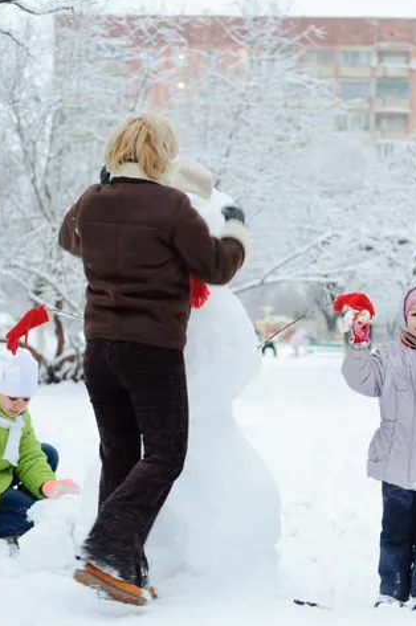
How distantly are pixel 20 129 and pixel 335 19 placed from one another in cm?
5107

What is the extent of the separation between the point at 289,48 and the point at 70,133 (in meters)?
4.77

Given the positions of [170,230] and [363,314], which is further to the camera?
[363,314]

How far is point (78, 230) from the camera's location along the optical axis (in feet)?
10.7

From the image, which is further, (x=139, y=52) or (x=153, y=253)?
(x=139, y=52)

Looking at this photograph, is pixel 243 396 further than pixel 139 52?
No

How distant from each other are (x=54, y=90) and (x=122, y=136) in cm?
1318

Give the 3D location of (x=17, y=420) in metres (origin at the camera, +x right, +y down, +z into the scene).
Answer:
(-0.77, 0.43, 3.89)

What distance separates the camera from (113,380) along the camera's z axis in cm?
320

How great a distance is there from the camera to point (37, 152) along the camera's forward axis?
52.7 ft

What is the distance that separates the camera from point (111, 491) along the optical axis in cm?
340

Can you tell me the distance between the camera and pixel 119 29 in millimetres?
17130

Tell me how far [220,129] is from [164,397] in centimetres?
1494

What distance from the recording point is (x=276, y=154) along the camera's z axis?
57.3ft

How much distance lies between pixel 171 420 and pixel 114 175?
2.78 feet

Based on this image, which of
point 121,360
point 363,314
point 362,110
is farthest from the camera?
point 362,110

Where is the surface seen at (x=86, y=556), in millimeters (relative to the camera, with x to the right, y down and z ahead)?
(-375, 754, 2979)

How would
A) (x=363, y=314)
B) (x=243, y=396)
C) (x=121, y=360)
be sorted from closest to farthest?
(x=121, y=360) → (x=363, y=314) → (x=243, y=396)

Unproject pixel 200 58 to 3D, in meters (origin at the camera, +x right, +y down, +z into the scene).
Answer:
(-0.14, -4.80, 18.20)

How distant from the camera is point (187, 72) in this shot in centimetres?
1797

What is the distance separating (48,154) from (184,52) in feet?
10.6

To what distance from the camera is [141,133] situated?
10.7 feet

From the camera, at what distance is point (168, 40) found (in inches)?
660
